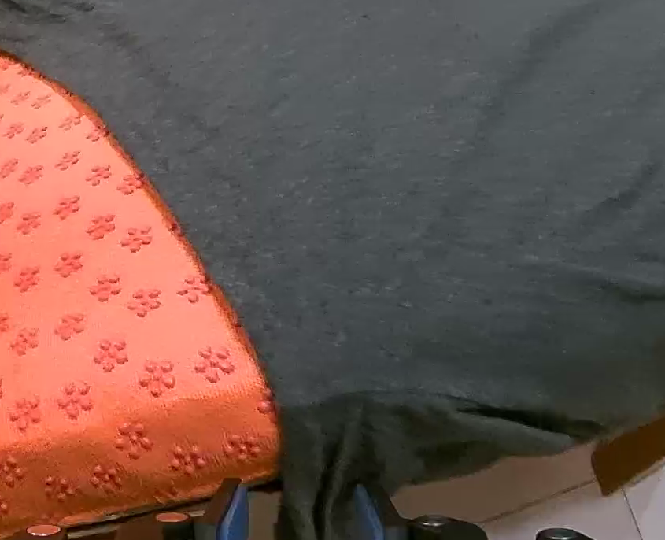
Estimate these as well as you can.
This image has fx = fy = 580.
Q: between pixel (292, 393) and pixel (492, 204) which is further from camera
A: It would be pixel (492, 204).
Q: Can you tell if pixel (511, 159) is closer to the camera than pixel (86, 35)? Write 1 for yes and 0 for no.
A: 1
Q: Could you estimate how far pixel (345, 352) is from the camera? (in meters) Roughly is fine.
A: It's roughly 0.18 metres from the lens.
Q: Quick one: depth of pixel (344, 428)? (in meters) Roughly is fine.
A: Somewhere near 0.17 metres.
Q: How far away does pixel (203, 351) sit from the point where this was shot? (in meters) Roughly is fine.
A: Pixel (203, 351) sits about 0.18 metres away.
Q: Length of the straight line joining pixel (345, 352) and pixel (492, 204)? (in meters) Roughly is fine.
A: They're about 0.08 metres apart.
